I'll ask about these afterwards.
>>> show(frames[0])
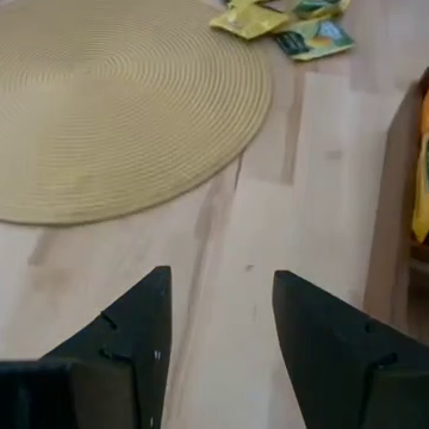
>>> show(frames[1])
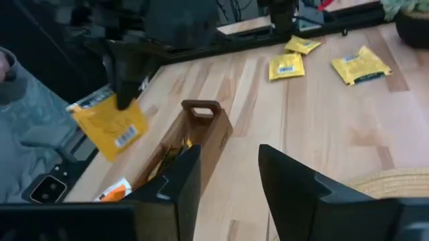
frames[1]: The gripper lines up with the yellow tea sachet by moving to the right.
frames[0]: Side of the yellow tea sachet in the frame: right.
